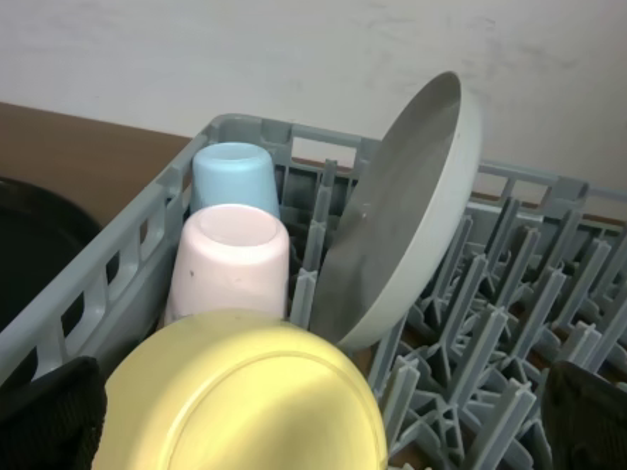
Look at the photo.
| the bowl at pixel (249,399) forward distance from tips along the gripper's axis | 5 cm. |
| the bowl at pixel (249,399) L/R of the jaws | Left. |
